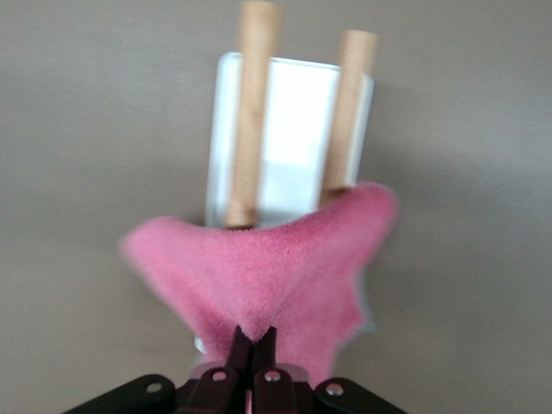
(1) What is the distance between the camera and the cloth at x=267, y=265, in cm?
Solution: 15.8 cm
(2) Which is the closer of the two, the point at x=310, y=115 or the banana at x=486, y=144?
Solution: not in view
